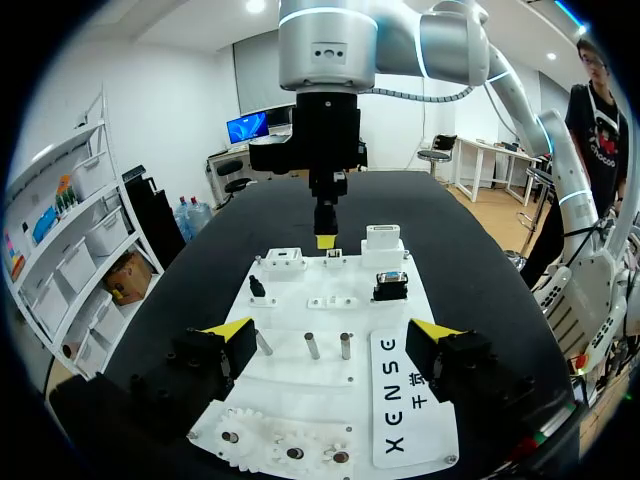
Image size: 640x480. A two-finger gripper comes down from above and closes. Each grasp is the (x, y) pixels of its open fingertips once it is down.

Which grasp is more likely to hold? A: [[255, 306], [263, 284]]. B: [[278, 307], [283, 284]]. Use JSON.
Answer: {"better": "A", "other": "misses"}

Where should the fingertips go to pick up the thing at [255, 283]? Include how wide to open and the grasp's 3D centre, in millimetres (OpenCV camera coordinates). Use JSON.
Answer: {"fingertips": [[258, 310], [263, 281]], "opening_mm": 52, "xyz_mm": [-88, 64, 253]}

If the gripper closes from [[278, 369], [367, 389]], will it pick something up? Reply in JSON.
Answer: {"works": false, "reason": "misses"}

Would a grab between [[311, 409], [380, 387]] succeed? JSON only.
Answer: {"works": false, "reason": "misses"}

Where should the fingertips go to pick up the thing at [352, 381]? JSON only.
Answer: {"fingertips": [[301, 365], [359, 346]]}

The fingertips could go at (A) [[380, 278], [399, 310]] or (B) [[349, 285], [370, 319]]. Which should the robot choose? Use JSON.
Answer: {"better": "A", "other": "misses"}

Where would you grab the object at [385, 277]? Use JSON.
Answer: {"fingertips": [[359, 293], [417, 287]]}

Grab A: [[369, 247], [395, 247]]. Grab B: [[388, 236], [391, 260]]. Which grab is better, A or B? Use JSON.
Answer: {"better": "B", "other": "too_narrow"}

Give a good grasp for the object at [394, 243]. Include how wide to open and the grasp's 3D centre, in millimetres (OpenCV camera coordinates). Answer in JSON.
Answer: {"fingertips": [[351, 248], [412, 246]], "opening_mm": 87, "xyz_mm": [74, 4, 287]}

